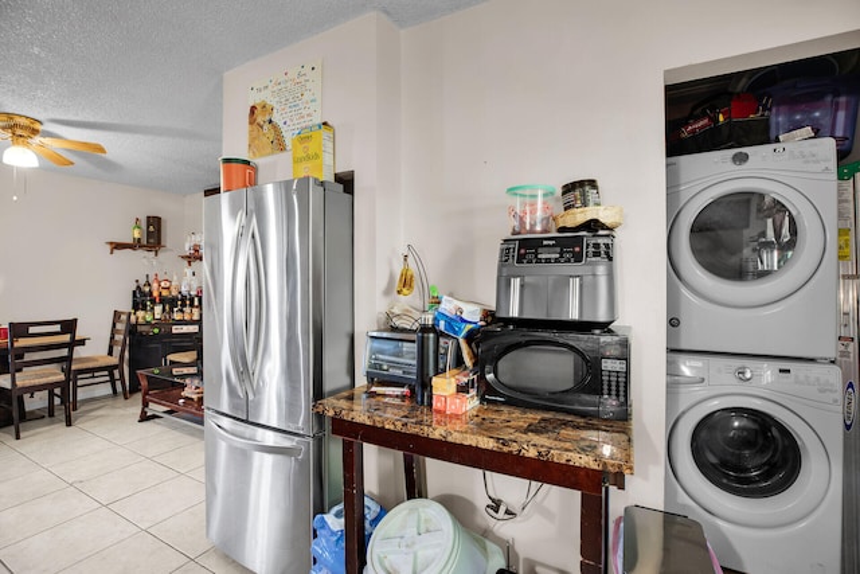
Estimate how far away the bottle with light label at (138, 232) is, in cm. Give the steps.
Edge pixels: (137, 217), (137, 244)
Actual size ≈ 35.4 cm
Apparent size = 244 - 217 = 27 px
Focal length ≈ 390 px
Distance = focal length * actual size / apparent size = 390 * 35.4 / 27 = 511.3 cm
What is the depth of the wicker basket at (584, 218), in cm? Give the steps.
Edge pixels: (554, 219), (623, 217)
Actual size ≈ 24.3 cm
Apparent size = sqrt((623 - 554)^2 + (219 - 217)^2) = 69 px
Distance = focal length * actual size / apparent size = 390 * 24.3 / 69 = 137.3 cm
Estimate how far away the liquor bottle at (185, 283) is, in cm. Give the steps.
Edge pixels: (187, 268), (184, 295)
Actual size ≈ 36.7 cm
Apparent size = sqrt((187 - 184)^2 + (295 - 268)^2) = 27 px
Distance = focal length * actual size / apparent size = 390 * 36.7 / 27 = 530.1 cm
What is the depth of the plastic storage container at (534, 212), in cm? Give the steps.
Edge pixels: (530, 184), (530, 234)
Actual size ≈ 20.0 cm
Apparent size = 234 - 184 = 50 px
Distance = focal length * actual size / apparent size = 390 * 20.0 / 50 = 156.0 cm
